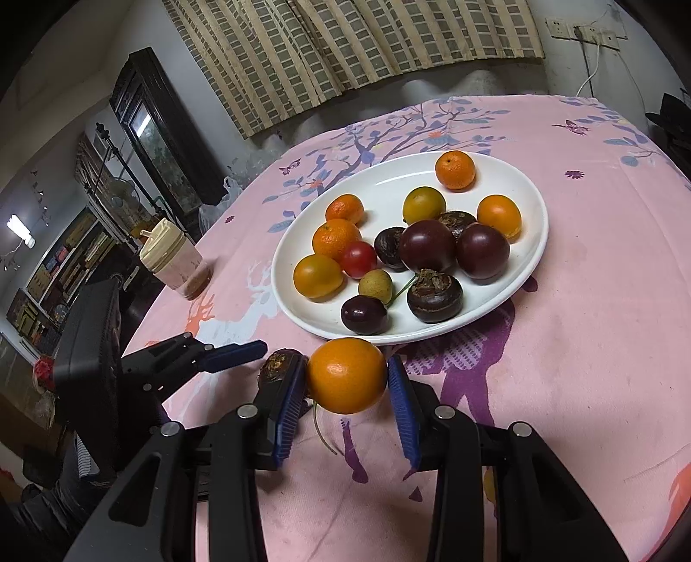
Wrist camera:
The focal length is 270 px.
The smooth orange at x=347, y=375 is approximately 3.5 cm in width.
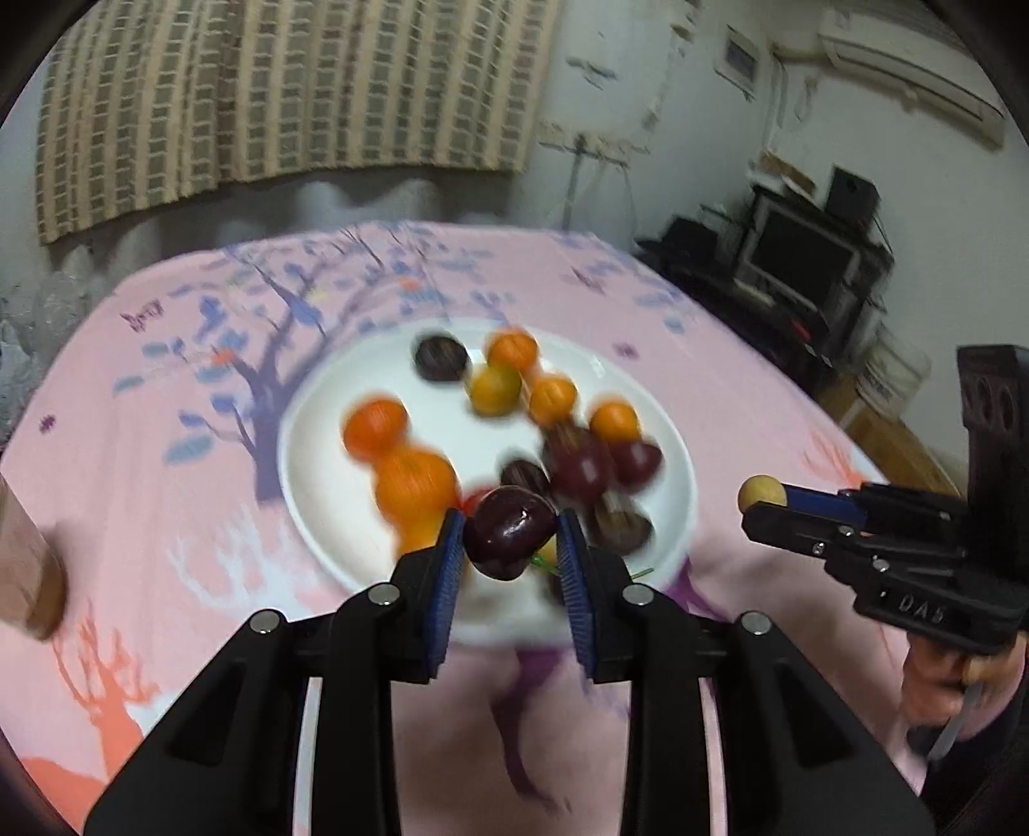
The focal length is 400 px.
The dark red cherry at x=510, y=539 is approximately 2.8 cm in width.
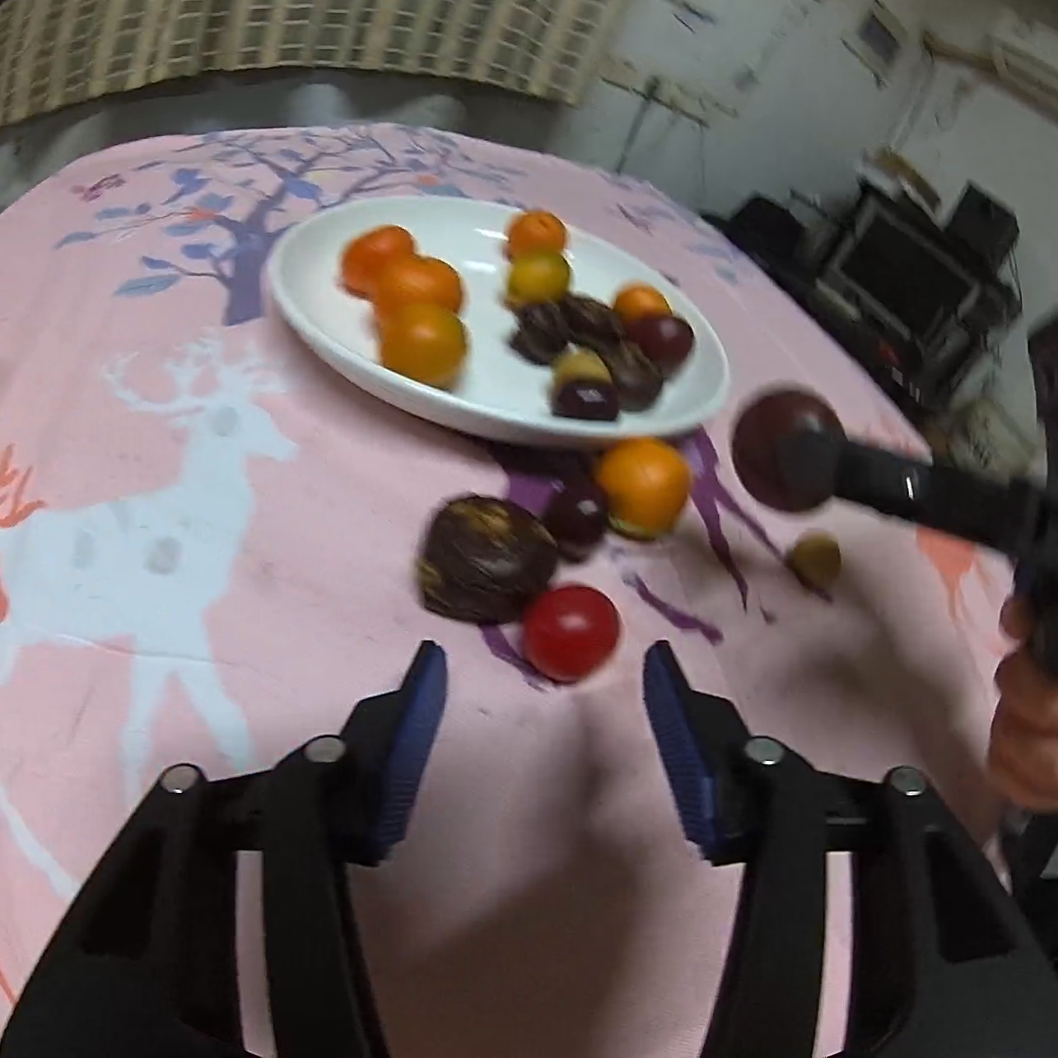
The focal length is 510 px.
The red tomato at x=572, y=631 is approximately 2.8 cm in width.
